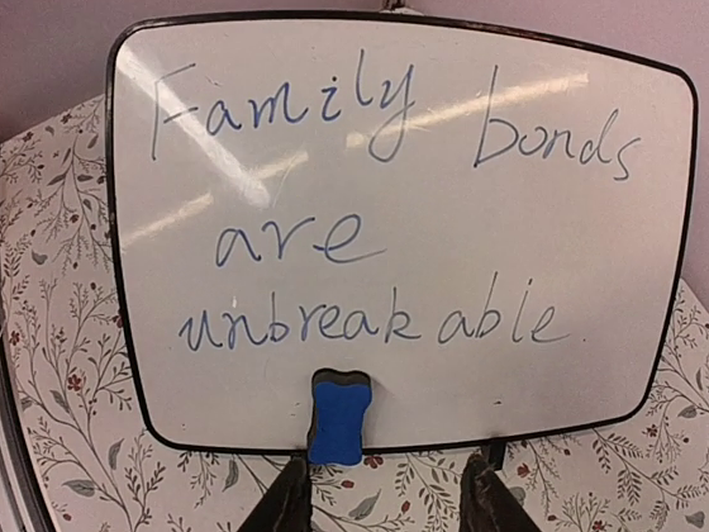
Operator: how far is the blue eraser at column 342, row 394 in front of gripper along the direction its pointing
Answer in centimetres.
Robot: 13.7 cm
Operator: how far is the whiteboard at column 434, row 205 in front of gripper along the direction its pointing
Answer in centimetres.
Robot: 18.3 cm
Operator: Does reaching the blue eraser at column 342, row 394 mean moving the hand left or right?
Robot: left
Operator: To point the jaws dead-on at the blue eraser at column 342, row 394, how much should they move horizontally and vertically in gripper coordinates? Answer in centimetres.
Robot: left: 2.4 cm and down: 10.4 cm
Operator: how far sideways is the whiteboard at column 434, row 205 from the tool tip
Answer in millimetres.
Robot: right: 33 mm
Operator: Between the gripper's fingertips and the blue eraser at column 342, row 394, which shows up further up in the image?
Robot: the blue eraser at column 342, row 394
